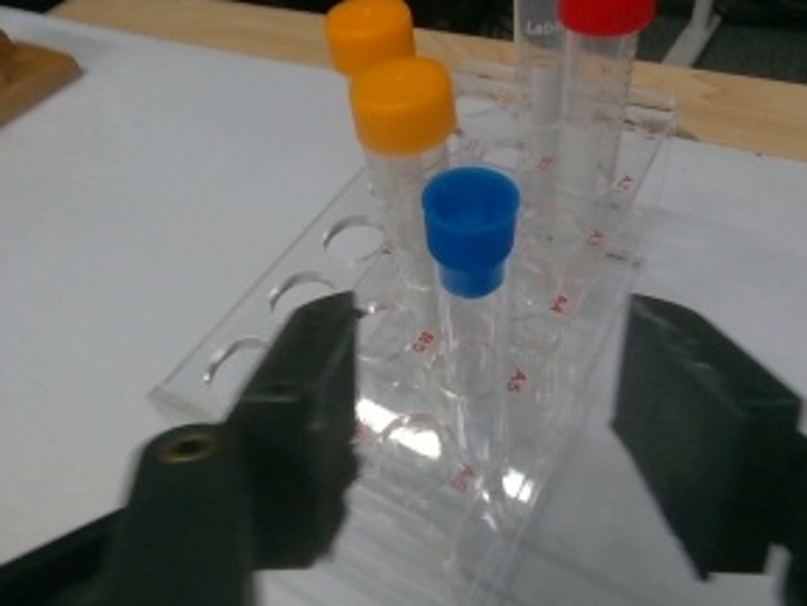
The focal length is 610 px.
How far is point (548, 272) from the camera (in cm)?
15.2
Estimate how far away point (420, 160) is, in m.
0.124
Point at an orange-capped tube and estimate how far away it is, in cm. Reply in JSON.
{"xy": [369, 20], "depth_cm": 14.0}
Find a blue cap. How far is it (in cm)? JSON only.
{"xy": [467, 196], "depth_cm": 10.3}
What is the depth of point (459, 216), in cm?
10.1
